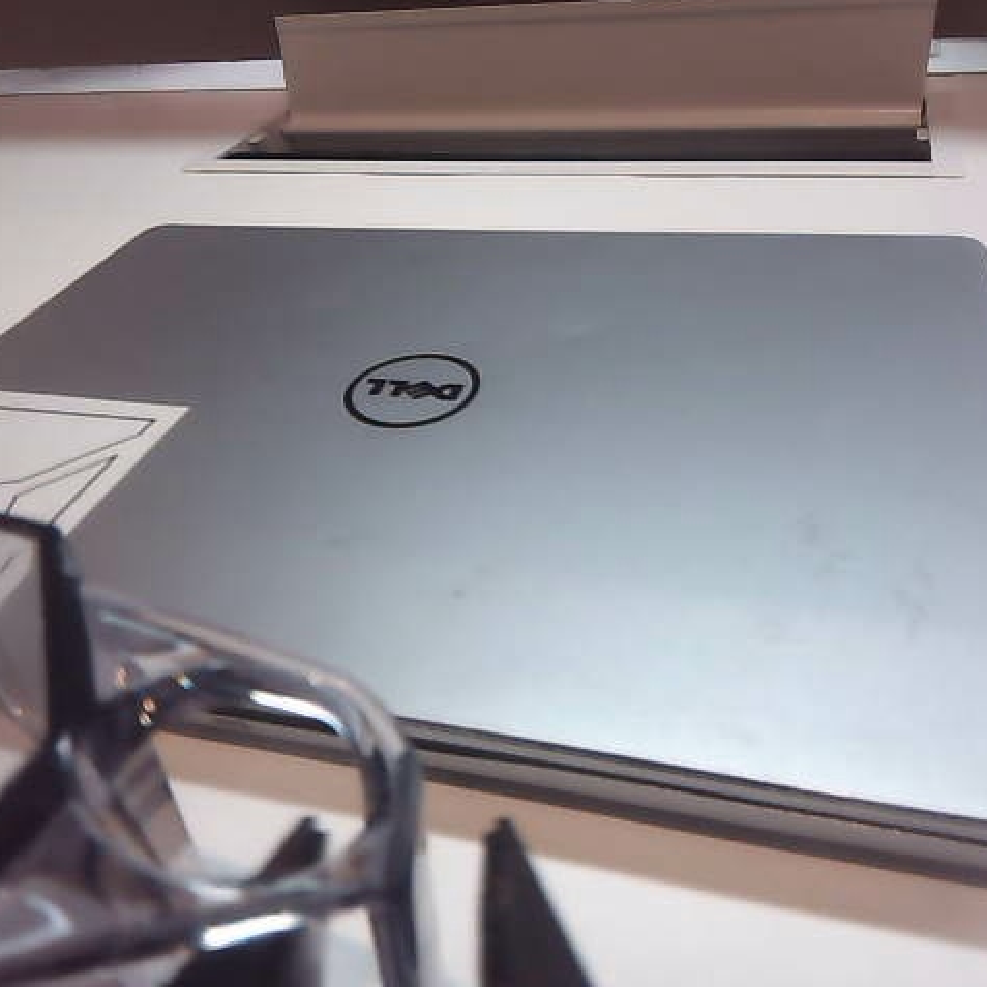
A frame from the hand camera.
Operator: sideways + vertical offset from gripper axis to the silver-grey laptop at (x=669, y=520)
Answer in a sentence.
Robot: The alignment correction needed for the silver-grey laptop at (x=669, y=520) in the gripper's frame is 4.7 cm right and 3.9 cm down.
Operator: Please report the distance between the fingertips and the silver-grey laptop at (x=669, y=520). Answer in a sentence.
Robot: Distance from the claw tips to the silver-grey laptop is estimated at 13.5 cm.
